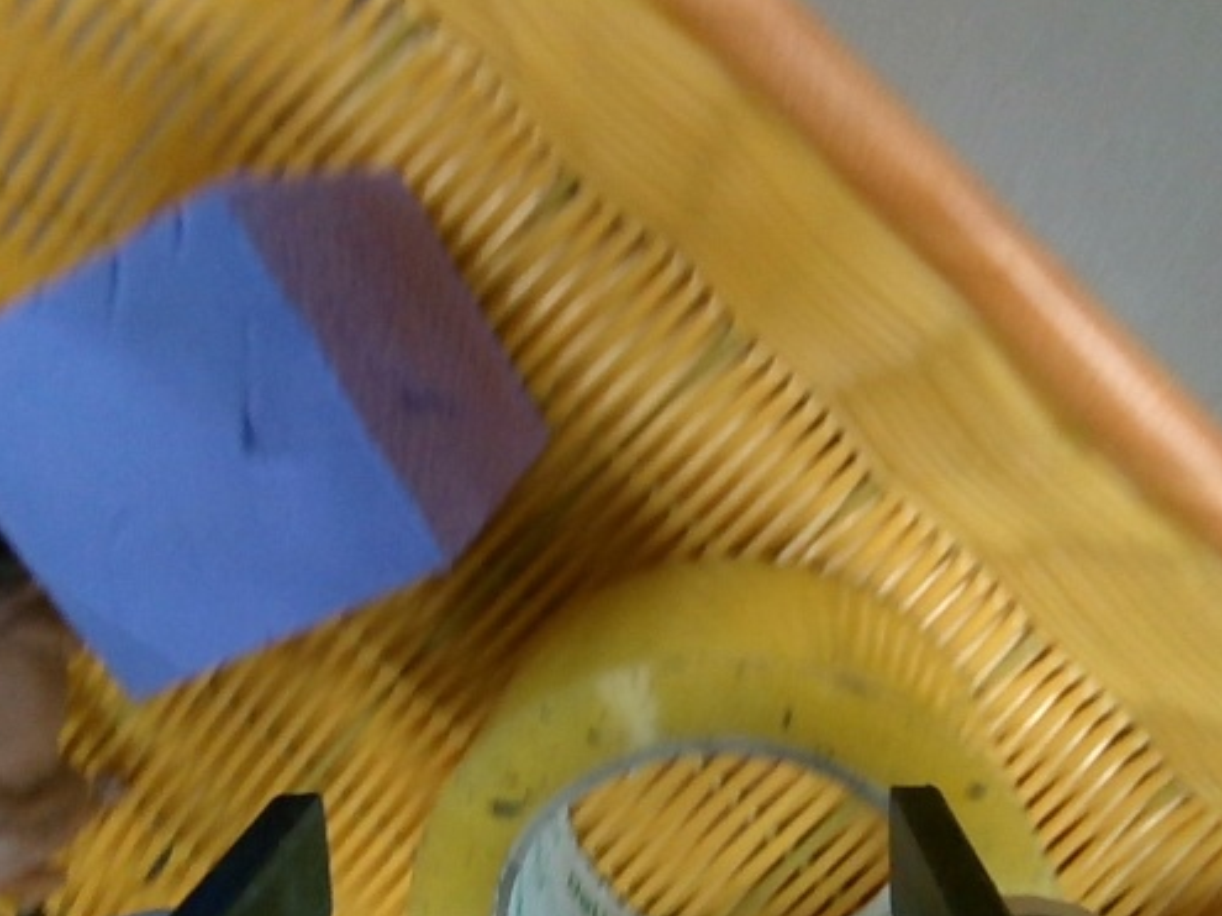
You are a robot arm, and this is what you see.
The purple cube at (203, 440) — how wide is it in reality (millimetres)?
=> Around 58 millimetres.
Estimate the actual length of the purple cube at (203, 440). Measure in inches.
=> Around 3.2 inches.
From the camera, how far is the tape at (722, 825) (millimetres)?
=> Around 205 millimetres.
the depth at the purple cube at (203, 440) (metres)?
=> Around 0.130 metres.
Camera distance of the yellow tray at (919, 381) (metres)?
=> Around 0.146 metres.
